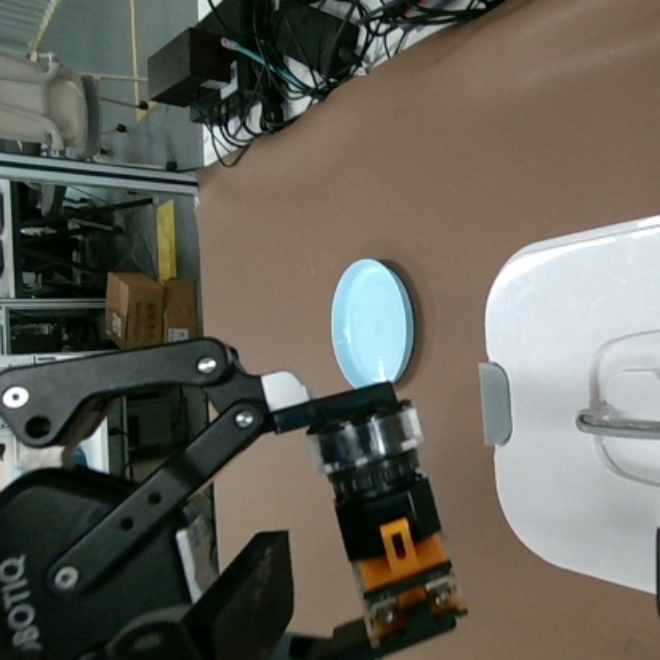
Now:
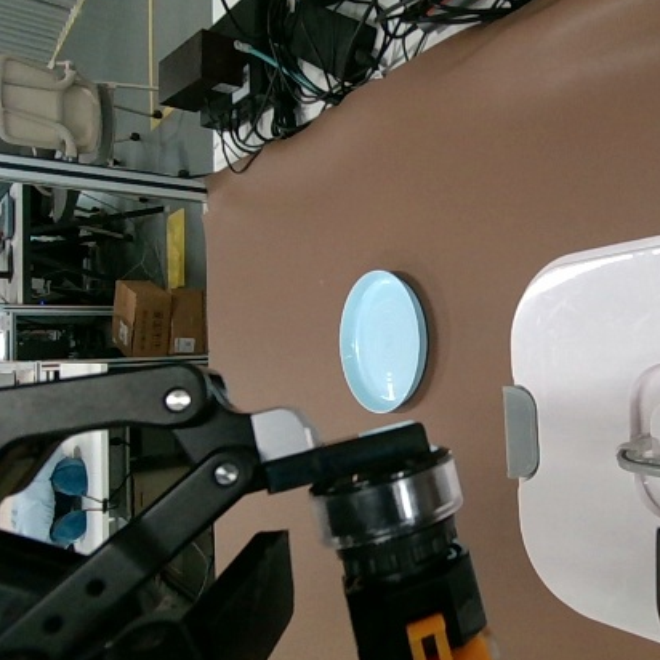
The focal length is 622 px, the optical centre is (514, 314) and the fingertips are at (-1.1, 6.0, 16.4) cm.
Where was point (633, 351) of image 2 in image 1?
[591, 328]
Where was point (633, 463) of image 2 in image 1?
[589, 426]
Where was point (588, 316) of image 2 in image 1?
[552, 298]
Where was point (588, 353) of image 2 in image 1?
[552, 331]
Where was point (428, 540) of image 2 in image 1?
[396, 466]
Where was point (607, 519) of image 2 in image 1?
[571, 478]
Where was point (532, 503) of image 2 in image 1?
[506, 468]
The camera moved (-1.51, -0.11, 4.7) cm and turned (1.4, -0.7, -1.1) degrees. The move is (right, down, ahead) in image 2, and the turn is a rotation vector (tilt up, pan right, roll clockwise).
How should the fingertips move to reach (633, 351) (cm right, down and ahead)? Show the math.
Same point in image 1: (591, 328)
Lens distortion: small
With the camera's turn undone = (591, 328) rotated by (-1.4, 0.7, 1.1) degrees = (598, 345)
Disparity in x = 598 − 633 = -35 px
Pixels from centre = 598 − 514 = 84 px
Depth = (focal length × move right − pixels from centre × move ahead) ÷ disparity = (622 × (-1.51) − 84 × 4.7) ÷ (-35) = (-939.22 − 394.8) ÷ (-35) = -1334.02 ÷ (-35) = 38.1 cm
Right of the camera = (x − centre x) × depth ÷ focal length = (633 − 514) × 38.1 ÷ 622 = 7.3 cm
Down from the camera = (y − centre y) × depth ÷ focal length = (351 − 314) × 38.1 ÷ 622 = 2.3 cm
Offset = (right, down, depth) − fingertips = (7.3, 2.3, 38.1) − (-1.1, 6.0, 16.4) = (8.4, -3.7, 21.7) cm
Is that point where the fingertips would close? no
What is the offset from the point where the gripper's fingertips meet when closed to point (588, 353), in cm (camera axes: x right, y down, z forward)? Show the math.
Same point in image 1: (552, 331)
Lens distortion: small
With the camera's turn undone = (552, 331) rotated by (-1.4, 0.7, 1.1) degrees = (559, 347)
Disparity in x = 559 − 588 = -29 px
Pixels from centre = 559 − 514 = 45 px
Depth = (focal length × move right − pixels from centre × move ahead) ÷ disparity = (622 × (-1.51) − 45 × 4.7) ÷ (-29) = (-939.22 − 211.5) ÷ (-29) = -1150.72 ÷ (-29) = 39.7 cm
Right of the camera = (x − centre x) × depth ÷ focal length = (588 − 514) × 39.7 ÷ 622 = 4.7 cm
Down from the camera = (y − centre y) × depth ÷ focal length = (353 − 314) × 39.7 ÷ 622 = 2.5 cm
Offset = (right, down, depth) − fingertips = (4.7, 2.5, 39.7) − (-1.1, 6.0, 16.4) = (5.8, -3.5, 23.3) cm
Is that point where the fingertips would close? no
